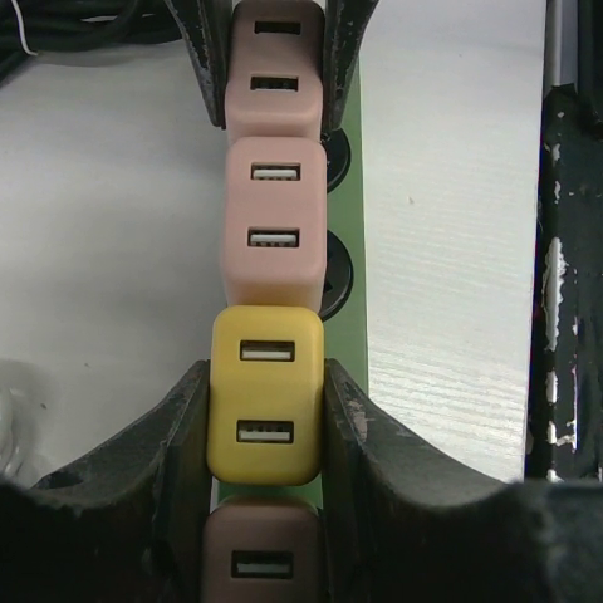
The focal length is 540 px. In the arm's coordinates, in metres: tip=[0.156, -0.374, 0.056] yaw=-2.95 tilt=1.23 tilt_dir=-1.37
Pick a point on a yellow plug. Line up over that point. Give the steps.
Yellow plug: pixel (268, 348)
Going straight down, the gripper lands at: (267, 371)
Error right in the image ≈ 0.001 m
Error up in the image ≈ 0.000 m
Image right, in the arm's axes = (cos(yaw), sin(yaw)) = (cos(-2.95), sin(-2.95)) = (-0.982, -0.190)
Image up, in the arm's axes = (-sin(yaw), cos(yaw)) = (0.190, -0.982)
Move = error right × image right + error up × image up = 0.001 × (-0.982, -0.190) + 0.000 × (0.190, -0.982) = (-0.001, 0.000) m
Target = tip + move = (0.156, -0.374) + (-0.001, 0.000) = (0.155, -0.374) m
Distance to move = √((-0.001)² + 0.000²) = 0.001 m
Lined up to begin with (within 0.02 m)? 0.001 < 0.02, so yes
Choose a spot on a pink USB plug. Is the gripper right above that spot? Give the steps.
Pink USB plug: pixel (275, 166)
Going straight down, the gripper lands at: (267, 371)
Error right in the image ≈ 0.003 m
Error up in the image ≈ 0.046 m
Image right, in the arm's axes = (cos(yaw), sin(yaw)) = (cos(-2.95), sin(-2.95)) = (-0.982, -0.190)
Image up, in the arm's axes = (-sin(yaw), cos(yaw)) = (0.190, -0.982)
Move = error right × image right + error up × image up = 0.003 × (-0.982, -0.190) + 0.046 × (0.190, -0.982) = (0.006, -0.046) m
Target = tip + move = (0.156, -0.374) + (0.006, -0.046) = (0.162, -0.420) m
Distance to move = √(0.006² + (-0.046)²) = 0.046 m
Lined up (within 0.02 m)? 0.046 ≥ 0.02, so no
